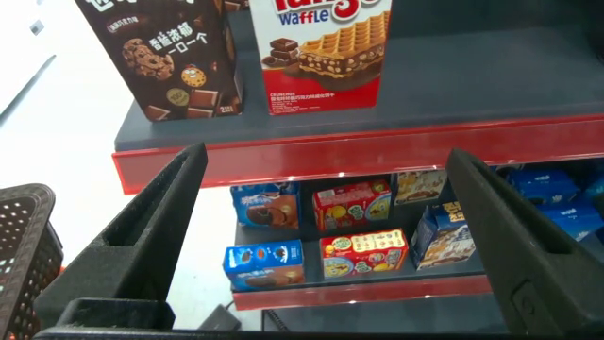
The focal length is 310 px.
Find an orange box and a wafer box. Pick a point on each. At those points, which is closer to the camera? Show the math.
Orange box: at (361, 253), depth ≈ 52.2 cm
Wafer box: at (322, 37), depth ≈ 22.2 cm
Compare the depths: 22.2 < 52.2
Closer: wafer box
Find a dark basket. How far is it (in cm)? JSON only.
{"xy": [30, 245], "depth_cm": 28.4}
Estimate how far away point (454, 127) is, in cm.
25.5
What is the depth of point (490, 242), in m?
0.097
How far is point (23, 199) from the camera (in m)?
0.323
